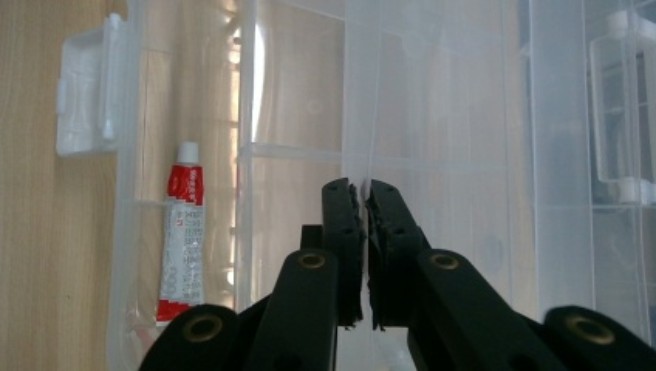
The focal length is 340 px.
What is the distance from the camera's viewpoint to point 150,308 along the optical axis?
0.235 metres

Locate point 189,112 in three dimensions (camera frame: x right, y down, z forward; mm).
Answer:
(-108, -58, 264)

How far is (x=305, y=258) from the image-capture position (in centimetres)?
7.4

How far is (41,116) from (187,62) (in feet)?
0.343

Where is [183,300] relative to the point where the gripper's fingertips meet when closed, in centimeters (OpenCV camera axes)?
(-11.1, 7.5, 12.4)

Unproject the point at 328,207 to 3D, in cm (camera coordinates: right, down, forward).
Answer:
(0.0, 0.6, 9.3)

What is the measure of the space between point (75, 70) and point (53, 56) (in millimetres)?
62

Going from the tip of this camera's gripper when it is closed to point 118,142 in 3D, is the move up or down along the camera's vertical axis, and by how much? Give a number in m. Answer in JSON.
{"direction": "up", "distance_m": 0.026}

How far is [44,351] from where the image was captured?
0.211 meters

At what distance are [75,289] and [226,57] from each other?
8.02 inches

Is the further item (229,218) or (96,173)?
(229,218)

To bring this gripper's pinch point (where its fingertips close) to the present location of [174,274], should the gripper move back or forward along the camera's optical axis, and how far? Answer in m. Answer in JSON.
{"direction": "forward", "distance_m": 0.122}

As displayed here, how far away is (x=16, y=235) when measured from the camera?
0.687ft

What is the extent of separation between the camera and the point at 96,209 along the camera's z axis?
0.756 feet

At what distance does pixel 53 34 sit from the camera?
8.92 inches

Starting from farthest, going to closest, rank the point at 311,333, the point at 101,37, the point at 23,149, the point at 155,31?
the point at 155,31 → the point at 23,149 → the point at 101,37 → the point at 311,333

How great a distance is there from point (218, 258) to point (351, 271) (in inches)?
8.28

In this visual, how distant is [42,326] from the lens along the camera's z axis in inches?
8.34

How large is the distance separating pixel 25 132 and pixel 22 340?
13.1cm

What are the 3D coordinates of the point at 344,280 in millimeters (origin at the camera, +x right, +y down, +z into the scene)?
(4, 23, 81)

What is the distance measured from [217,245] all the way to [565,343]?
0.248m

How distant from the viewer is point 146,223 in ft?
0.782

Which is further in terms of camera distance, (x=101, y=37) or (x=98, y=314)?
(x=98, y=314)

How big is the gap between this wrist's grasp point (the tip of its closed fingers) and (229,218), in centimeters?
18.3

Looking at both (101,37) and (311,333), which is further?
(101,37)

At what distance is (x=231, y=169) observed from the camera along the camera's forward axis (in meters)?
0.275

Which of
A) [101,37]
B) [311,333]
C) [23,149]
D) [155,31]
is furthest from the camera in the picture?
[155,31]
